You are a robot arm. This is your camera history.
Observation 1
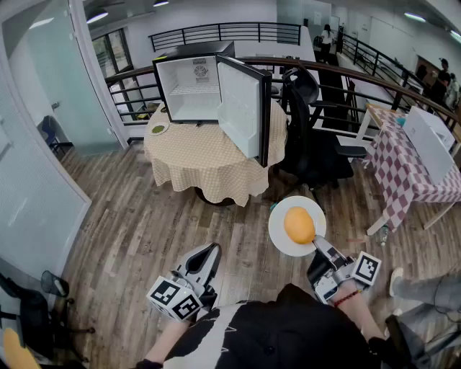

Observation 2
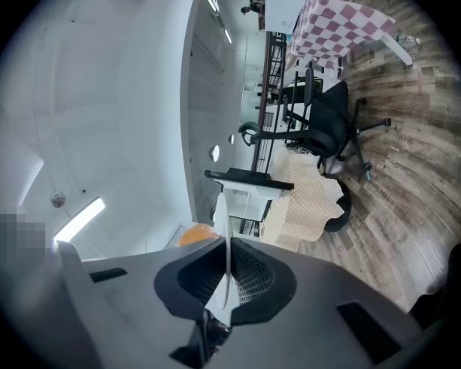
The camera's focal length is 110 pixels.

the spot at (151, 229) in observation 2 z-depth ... 213.8 cm.
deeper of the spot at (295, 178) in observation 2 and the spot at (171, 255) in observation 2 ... The spot at (295, 178) in observation 2.
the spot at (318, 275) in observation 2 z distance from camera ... 4.5 cm.
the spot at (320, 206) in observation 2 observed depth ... 60.5 cm.
